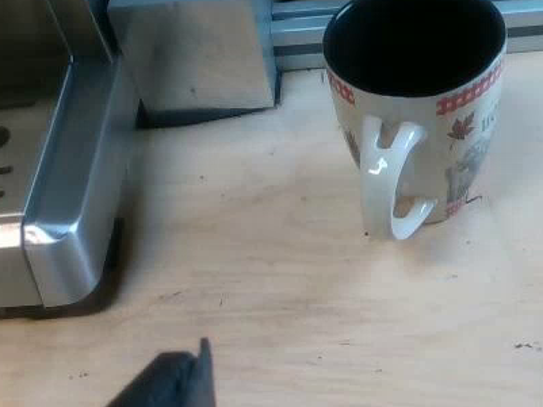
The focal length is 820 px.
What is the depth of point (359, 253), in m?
0.426
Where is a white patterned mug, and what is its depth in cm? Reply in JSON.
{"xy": [413, 49], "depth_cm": 41.6}
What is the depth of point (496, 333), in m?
0.386
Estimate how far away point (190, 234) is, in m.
0.447
